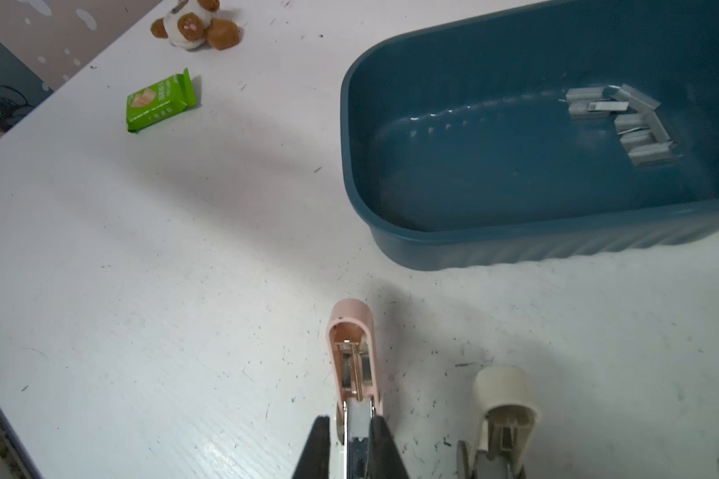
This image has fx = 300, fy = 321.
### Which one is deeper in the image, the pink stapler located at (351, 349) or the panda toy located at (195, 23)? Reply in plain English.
Between the panda toy located at (195, 23) and the pink stapler located at (351, 349), the one lying at greater depth is the panda toy.

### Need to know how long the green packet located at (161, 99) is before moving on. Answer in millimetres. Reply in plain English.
The object referred to as the green packet located at (161, 99) is roughly 79 millimetres long.

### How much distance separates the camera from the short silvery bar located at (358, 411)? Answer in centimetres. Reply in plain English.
From the lens, the short silvery bar located at (358, 411) is about 15 centimetres away.

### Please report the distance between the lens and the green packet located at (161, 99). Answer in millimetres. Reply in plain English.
The distance from the camera to the green packet located at (161, 99) is 329 millimetres.

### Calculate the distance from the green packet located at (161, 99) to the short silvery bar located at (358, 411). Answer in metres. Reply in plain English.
Measured point to point, the green packet located at (161, 99) and the short silvery bar located at (358, 411) are 0.37 metres apart.

